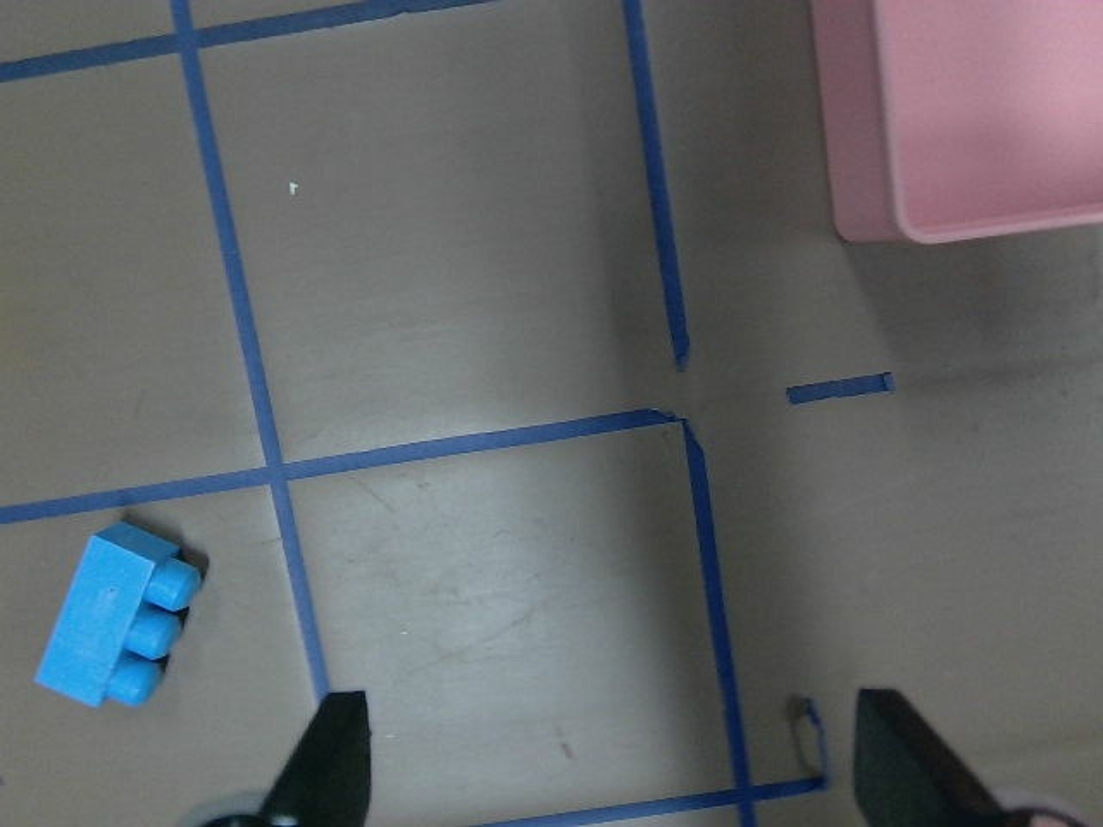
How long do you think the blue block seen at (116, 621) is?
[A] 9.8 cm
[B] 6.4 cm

A

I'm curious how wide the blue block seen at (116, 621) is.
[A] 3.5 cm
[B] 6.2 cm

B

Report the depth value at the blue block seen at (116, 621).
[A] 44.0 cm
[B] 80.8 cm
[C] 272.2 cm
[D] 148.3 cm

A

